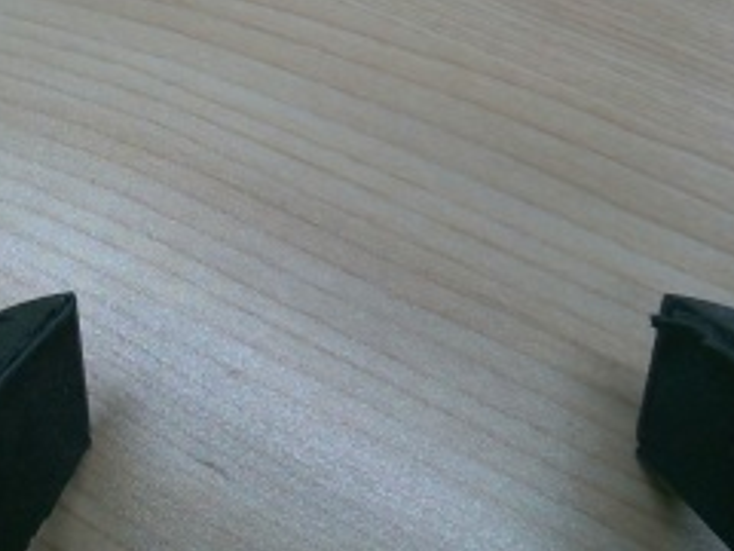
Q1. Give the depth of pixel (x=619, y=114) relative to the camera. (in m) Use a full sentence.
A1. The distance between the camera and pixel (x=619, y=114) comes out to 0.134 metres.

Q2. Tell me the distance from the viewpoint to pixel (x=365, y=65). (in m) Tell me briefly.
A2. The range from the camera to pixel (x=365, y=65) is 0.136 metres.

Q3. Depth reading at pixel (x=674, y=365), in m? Tell me briefly.
A3. The distance between the lens and pixel (x=674, y=365) is 0.082 metres.

Q4. how far away is pixel (x=674, y=365) from pixel (x=365, y=65)
(in m) Use a full sentence.
A4. The vector from pixel (x=365, y=65) to pixel (x=674, y=365) has a length of 0.084 metres.

Q5. What is the distance between the camera and pixel (x=662, y=344), in m? Use a full sentence.
A5. Relative to the camera, pixel (x=662, y=344) sits at a depth of 0.083 metres.

Q6. how far away is pixel (x=662, y=344) from pixel (x=417, y=402)
(in m) Use a full sentence.
A6. Taking depth into account, pixel (x=417, y=402) and pixel (x=662, y=344) are 0.036 metres apart.

Q7. What is the Euclidean distance between pixel (x=432, y=295) and pixel (x=240, y=518), in m? Tell me briefly.
A7. The distance of pixel (x=432, y=295) from pixel (x=240, y=518) is about 0.047 metres.

Q8. What's the distance to pixel (x=417, y=402) from the camera position, in m? Use a full sentence.
A8. Relative to the camera, pixel (x=417, y=402) sits at a depth of 0.103 metres.

